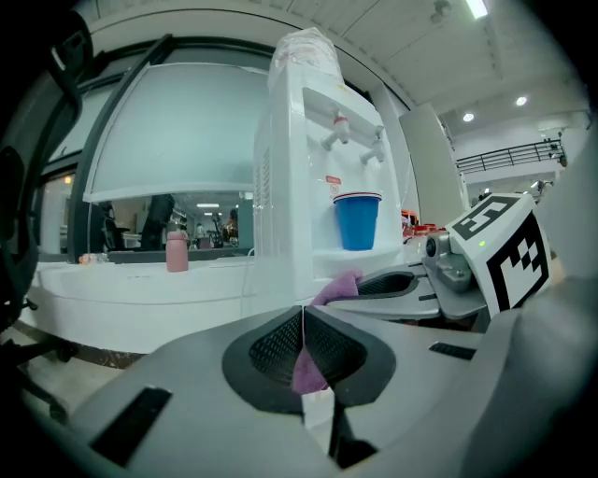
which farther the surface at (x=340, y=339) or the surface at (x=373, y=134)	The surface at (x=373, y=134).
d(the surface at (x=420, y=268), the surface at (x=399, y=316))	7.1 cm.
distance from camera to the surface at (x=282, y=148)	18.2 cm.
